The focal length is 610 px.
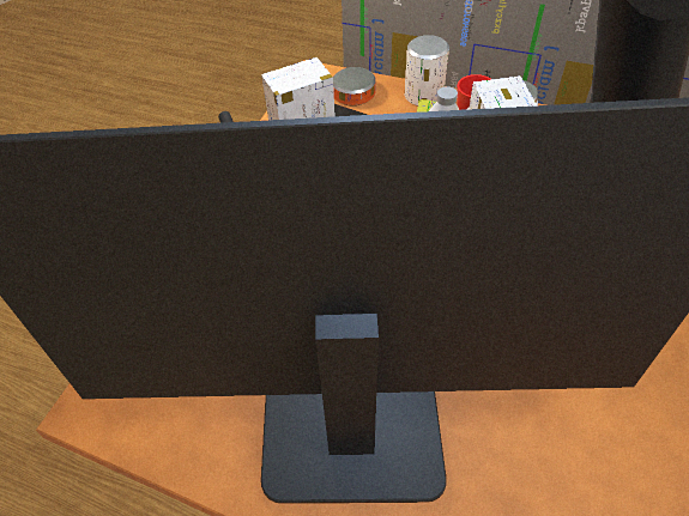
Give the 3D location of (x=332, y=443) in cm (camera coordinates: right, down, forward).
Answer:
(-1.5, 21.8, 72.1)

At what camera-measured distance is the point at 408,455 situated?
2.455ft

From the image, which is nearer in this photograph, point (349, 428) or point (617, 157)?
point (617, 157)

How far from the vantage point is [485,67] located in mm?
1437

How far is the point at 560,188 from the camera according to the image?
44.0 centimetres

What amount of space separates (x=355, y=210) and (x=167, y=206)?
0.451 ft

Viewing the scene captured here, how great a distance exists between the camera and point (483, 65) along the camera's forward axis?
1434 mm

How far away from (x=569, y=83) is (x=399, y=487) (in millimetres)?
1031

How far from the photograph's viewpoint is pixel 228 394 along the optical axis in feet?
2.220

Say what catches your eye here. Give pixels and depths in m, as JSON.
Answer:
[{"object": "monitor", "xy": [360, 247], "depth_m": 0.483}, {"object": "can", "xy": [354, 86], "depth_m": 1.169}]

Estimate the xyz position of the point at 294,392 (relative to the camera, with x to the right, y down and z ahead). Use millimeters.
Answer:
(-56, 148, 675)

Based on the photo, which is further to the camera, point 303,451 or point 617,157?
point 303,451

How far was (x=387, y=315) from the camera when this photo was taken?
56.0cm

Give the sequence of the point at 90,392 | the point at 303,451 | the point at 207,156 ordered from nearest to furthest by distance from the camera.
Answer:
the point at 207,156 → the point at 90,392 → the point at 303,451

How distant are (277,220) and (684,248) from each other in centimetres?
31.6

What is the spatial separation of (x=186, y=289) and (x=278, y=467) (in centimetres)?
32.1

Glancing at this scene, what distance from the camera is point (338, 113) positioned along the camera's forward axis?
1.164 metres

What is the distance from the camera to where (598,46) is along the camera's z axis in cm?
52.3
